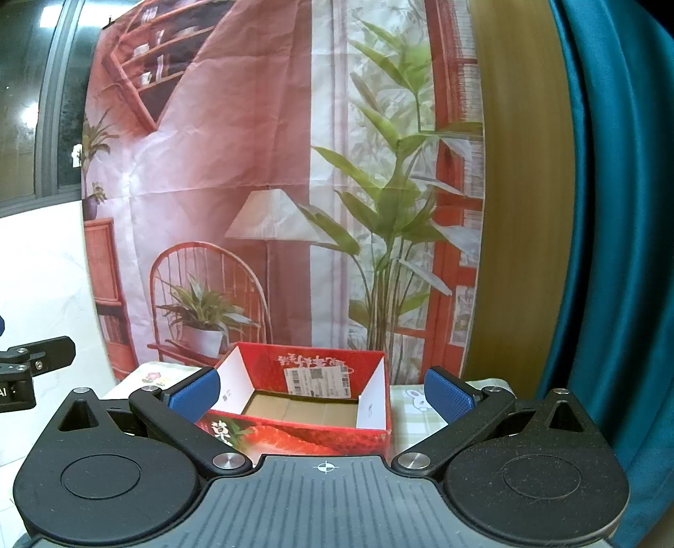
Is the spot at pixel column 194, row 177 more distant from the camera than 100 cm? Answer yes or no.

No

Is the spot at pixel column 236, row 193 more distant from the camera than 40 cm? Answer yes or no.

Yes

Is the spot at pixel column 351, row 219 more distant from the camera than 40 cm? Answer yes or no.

Yes

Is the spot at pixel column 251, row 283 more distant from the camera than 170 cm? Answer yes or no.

No

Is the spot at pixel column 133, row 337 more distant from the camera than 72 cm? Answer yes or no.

Yes

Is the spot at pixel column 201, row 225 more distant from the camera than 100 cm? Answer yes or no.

No

